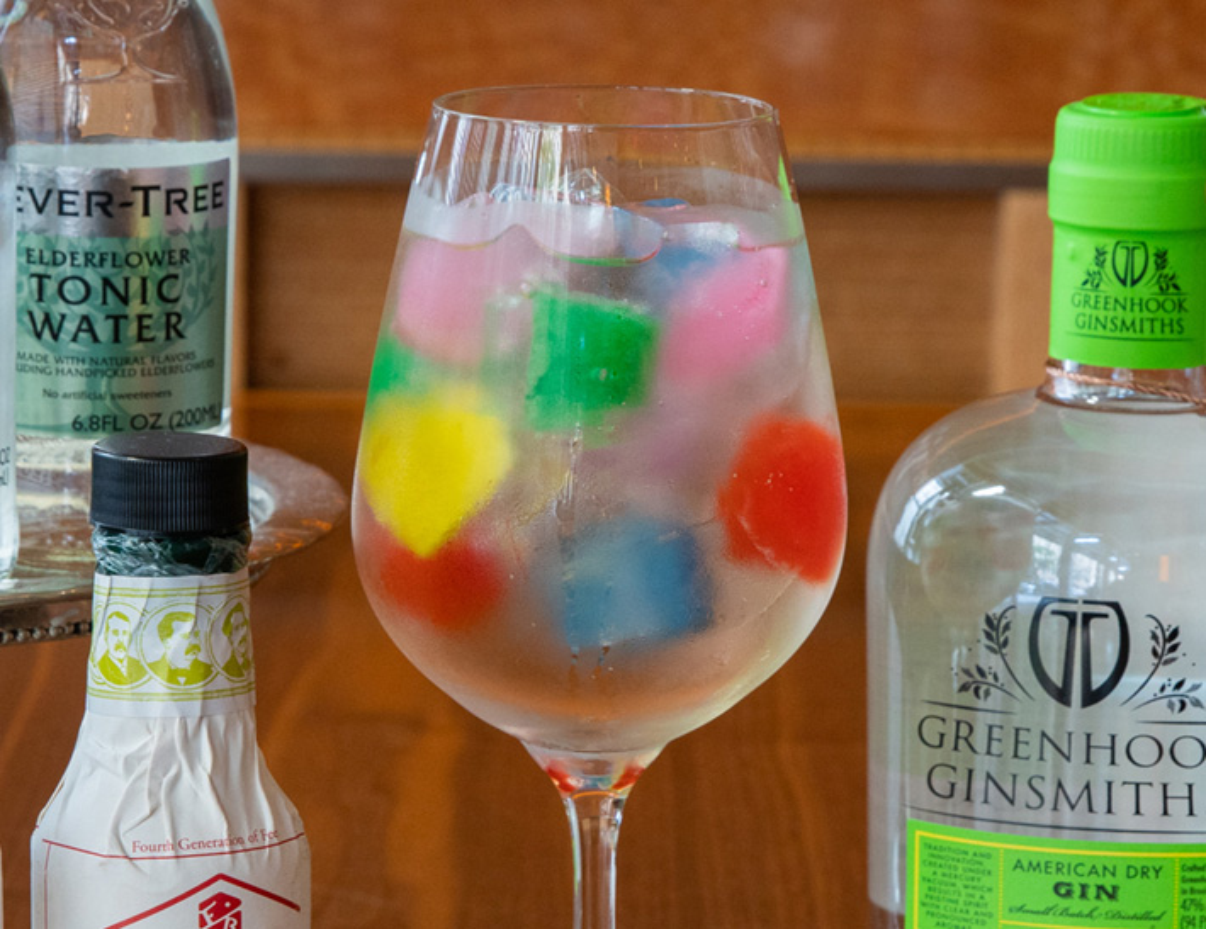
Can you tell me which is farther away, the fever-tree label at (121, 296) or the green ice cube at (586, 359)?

The fever-tree label is more distant.

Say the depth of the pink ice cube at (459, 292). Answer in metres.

0.507 metres or so.

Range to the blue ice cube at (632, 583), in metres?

Maybe 0.496 metres.

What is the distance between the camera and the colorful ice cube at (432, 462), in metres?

Somewhere near 0.507 metres.

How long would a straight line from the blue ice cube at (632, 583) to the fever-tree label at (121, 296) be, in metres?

Approximately 0.218 metres.

